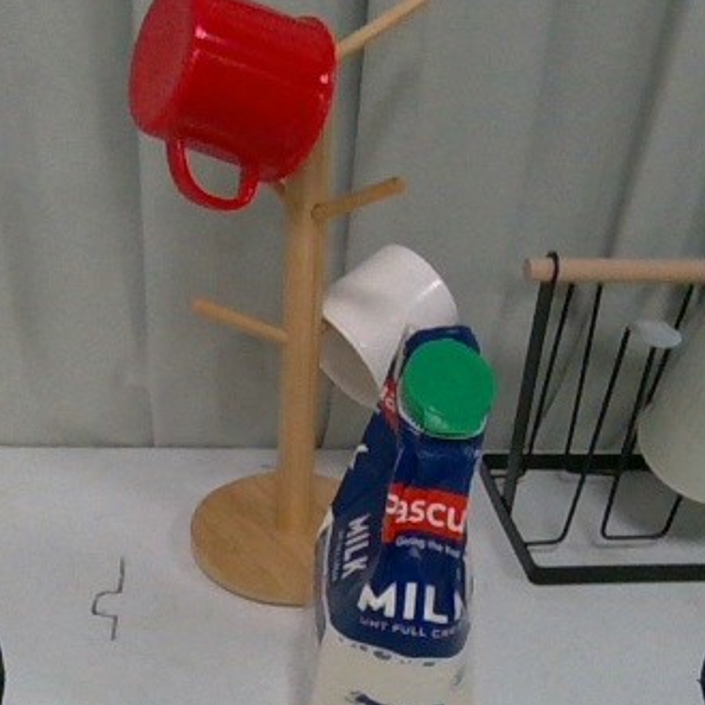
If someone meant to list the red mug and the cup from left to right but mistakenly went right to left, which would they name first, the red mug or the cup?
the cup
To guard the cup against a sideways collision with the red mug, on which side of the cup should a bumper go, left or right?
left
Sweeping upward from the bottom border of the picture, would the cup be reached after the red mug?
no
